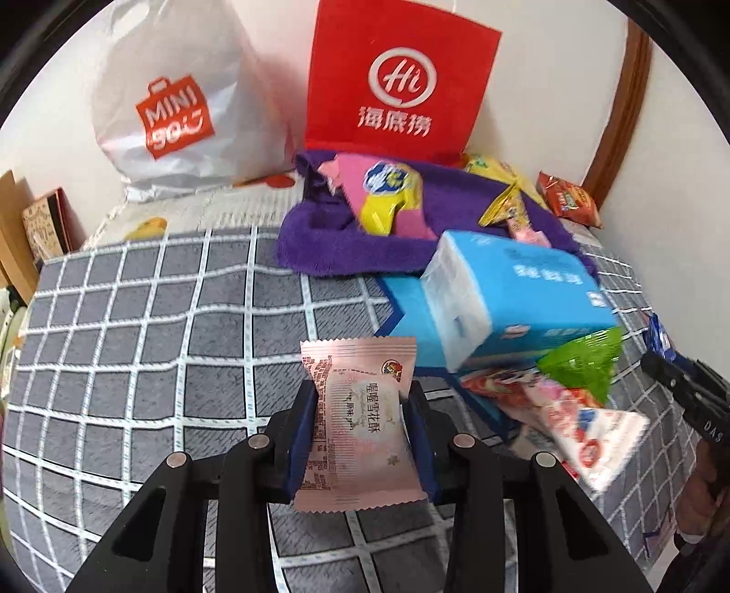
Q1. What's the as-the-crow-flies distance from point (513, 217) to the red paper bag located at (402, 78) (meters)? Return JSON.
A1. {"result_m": 0.223}

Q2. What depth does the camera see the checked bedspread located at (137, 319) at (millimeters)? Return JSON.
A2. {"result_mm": 160}

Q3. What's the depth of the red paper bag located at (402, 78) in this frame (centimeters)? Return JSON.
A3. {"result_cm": 24.9}

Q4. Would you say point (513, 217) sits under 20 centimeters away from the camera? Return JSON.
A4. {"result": false}

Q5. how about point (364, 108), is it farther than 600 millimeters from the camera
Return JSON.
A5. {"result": false}

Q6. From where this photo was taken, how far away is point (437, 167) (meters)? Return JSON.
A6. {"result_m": 0.346}

